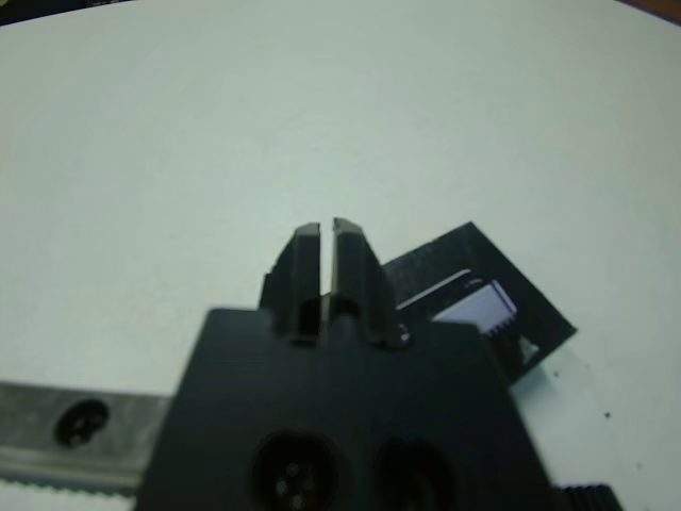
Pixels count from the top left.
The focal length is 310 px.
* **estimated depth of point (633, 60):** 285 millimetres
* **point (559, 254) distance from lens:** 154 millimetres
* **point (584, 39) camera range:** 298 millimetres
* **extra depth of point (554, 77) over point (115, 482):** 208 millimetres
* **distance from point (291, 211) to point (559, 254):** 135 millimetres
